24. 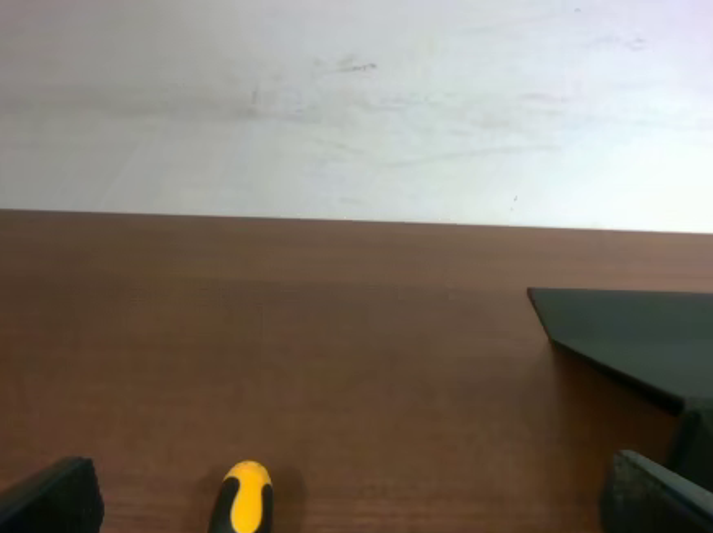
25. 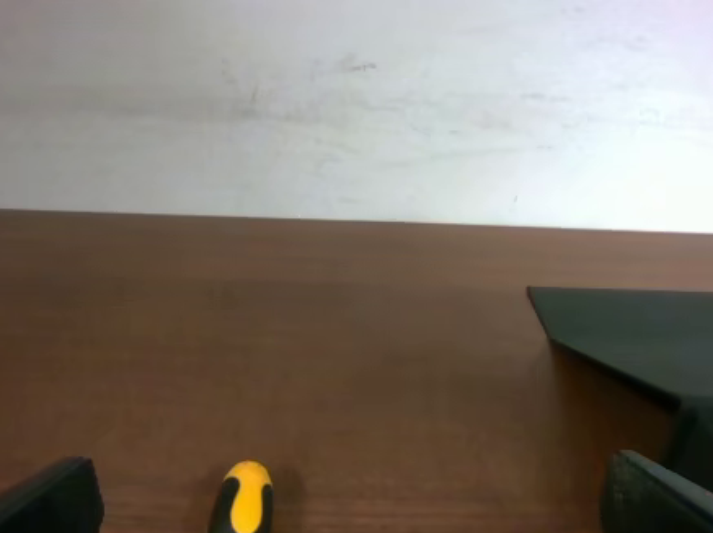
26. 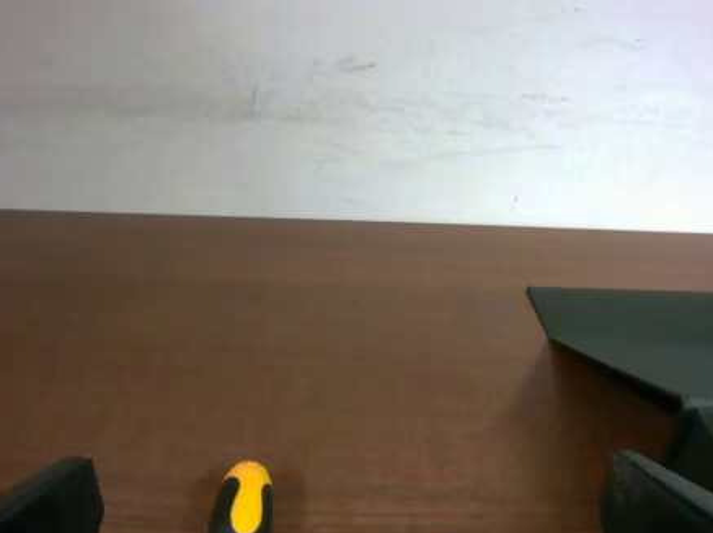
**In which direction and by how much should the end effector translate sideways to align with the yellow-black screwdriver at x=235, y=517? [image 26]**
left: 5.5 centimetres

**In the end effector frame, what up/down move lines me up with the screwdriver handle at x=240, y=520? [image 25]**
down: 13.0 centimetres

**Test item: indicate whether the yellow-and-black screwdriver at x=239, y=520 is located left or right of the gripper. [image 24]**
left

